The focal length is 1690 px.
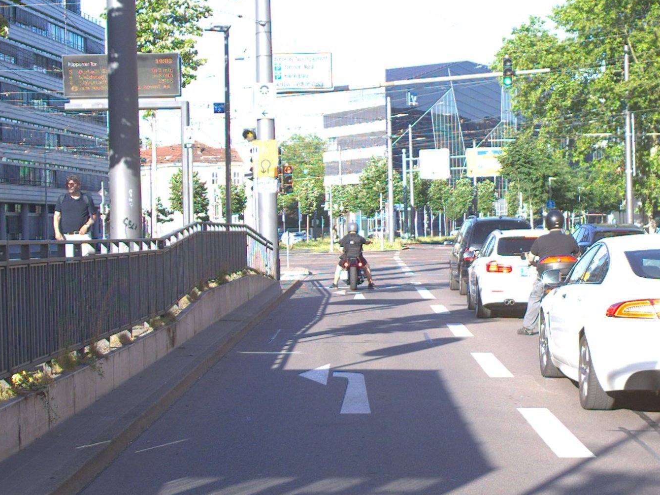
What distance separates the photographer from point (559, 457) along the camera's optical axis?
11.2 meters

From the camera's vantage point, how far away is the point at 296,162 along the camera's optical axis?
39.7 meters

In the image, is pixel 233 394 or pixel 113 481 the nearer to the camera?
pixel 113 481

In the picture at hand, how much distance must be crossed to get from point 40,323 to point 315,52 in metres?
37.7

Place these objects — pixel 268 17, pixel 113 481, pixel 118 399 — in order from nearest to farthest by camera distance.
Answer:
1. pixel 113 481
2. pixel 118 399
3. pixel 268 17

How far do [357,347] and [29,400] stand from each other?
10559 millimetres

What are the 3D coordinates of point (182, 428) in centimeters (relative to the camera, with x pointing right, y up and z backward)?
(-111, -136, -1277)

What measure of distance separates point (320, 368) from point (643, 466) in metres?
7.74

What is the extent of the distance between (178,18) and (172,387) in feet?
47.7

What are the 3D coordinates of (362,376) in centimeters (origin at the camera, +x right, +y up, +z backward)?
(33, -130, -1714)

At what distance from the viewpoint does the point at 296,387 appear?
16.1m

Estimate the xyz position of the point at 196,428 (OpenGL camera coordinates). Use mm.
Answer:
(-1012, -1360, -12805)

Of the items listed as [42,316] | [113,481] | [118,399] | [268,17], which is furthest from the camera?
[268,17]

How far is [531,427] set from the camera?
1289 centimetres

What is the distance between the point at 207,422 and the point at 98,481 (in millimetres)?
3306

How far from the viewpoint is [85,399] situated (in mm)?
12410

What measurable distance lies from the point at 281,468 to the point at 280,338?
40.0 ft

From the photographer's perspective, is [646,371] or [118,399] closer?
[646,371]

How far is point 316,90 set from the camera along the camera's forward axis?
160 feet

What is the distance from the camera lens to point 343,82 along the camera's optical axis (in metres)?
48.7

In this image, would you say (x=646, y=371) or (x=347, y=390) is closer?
(x=646, y=371)

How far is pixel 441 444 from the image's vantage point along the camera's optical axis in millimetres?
11894

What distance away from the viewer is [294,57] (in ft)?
160
